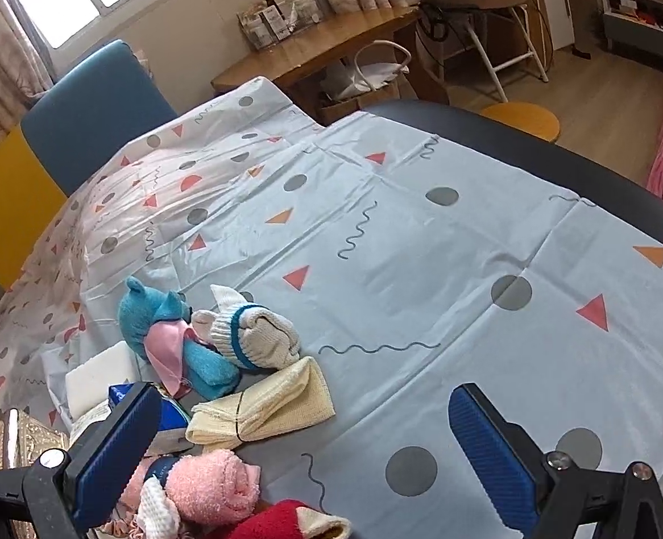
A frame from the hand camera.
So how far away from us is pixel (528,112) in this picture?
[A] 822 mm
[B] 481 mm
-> A
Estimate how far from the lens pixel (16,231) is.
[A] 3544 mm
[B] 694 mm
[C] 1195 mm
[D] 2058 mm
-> B
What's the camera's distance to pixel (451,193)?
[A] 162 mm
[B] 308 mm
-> B
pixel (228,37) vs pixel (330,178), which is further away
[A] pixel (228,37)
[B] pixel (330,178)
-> A
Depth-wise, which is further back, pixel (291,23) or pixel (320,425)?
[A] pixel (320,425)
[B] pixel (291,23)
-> B
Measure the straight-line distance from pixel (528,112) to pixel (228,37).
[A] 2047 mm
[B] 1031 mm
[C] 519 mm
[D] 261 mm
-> B
